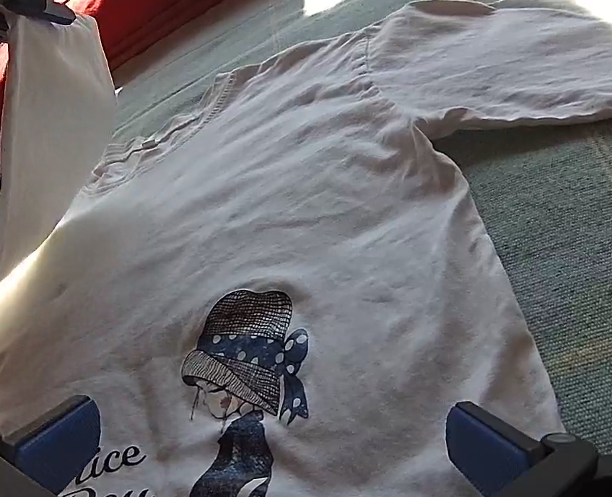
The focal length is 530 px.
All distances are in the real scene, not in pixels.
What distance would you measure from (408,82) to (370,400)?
0.196 metres

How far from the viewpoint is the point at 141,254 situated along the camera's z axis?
1.085ft

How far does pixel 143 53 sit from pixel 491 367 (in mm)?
710

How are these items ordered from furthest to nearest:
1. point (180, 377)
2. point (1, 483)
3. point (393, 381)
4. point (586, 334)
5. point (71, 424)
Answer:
point (180, 377), point (393, 381), point (586, 334), point (71, 424), point (1, 483)

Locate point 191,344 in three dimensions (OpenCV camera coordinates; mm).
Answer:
(-56, 47, 257)

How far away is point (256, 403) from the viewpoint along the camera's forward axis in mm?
214

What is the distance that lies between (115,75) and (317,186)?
0.574 metres

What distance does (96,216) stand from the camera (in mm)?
407

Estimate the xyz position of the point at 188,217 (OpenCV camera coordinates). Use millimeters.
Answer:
(-72, -20, 328)

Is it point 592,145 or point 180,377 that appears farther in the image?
point 180,377

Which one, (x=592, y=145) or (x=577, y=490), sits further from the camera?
(x=592, y=145)

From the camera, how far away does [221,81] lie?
451 mm

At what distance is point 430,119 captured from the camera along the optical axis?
0.250m

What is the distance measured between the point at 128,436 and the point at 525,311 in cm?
18.5

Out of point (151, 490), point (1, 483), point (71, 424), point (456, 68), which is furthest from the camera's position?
point (456, 68)

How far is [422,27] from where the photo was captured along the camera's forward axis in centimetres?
33.9

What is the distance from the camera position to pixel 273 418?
0.203 m

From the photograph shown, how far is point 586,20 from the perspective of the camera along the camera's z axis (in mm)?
268

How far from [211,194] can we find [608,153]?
0.228 meters

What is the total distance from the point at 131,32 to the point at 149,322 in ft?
2.021

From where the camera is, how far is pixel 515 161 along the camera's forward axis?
8.91 inches

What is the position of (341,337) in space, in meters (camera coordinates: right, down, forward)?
(0.014, 0.035, 0.212)
